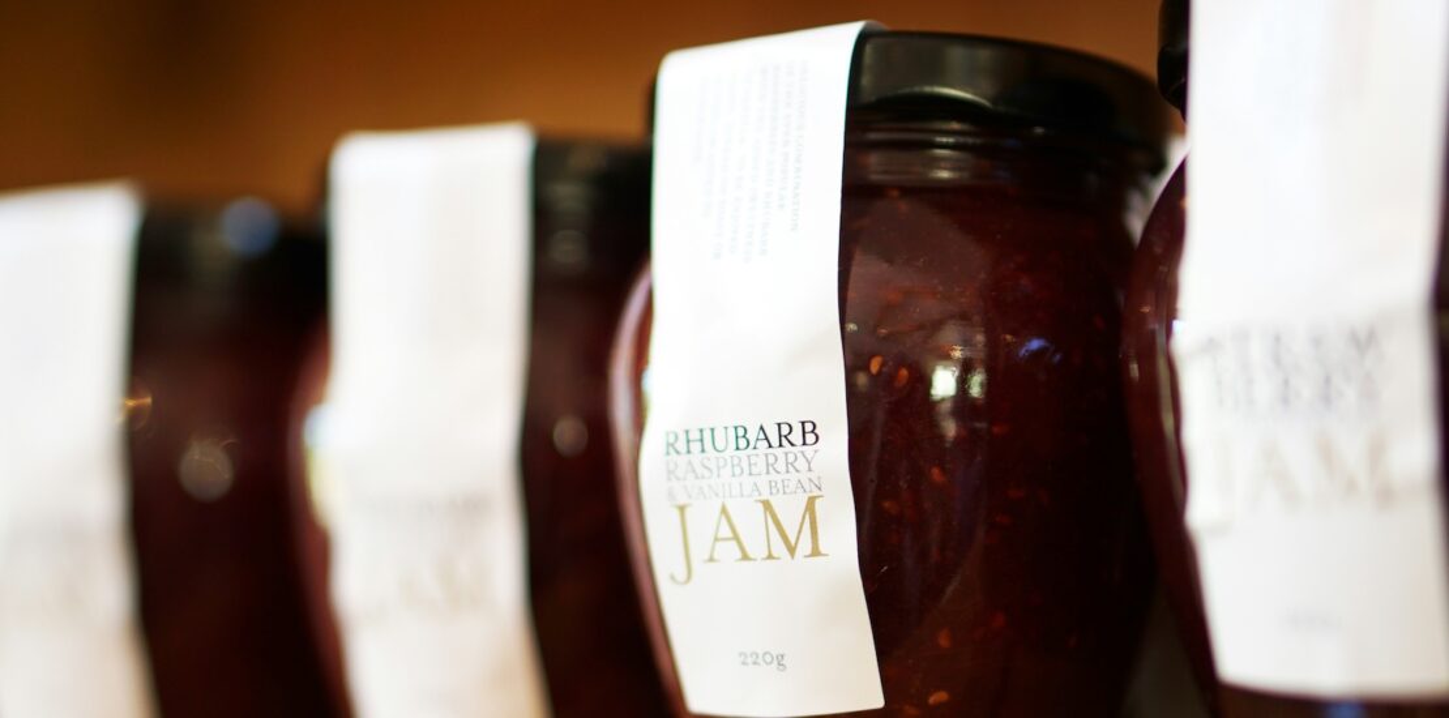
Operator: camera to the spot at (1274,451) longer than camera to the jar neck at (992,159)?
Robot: no
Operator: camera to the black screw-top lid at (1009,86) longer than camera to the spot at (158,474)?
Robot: no
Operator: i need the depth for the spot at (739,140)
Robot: about 11.0 inches
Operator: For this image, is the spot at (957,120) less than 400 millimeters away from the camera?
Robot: yes
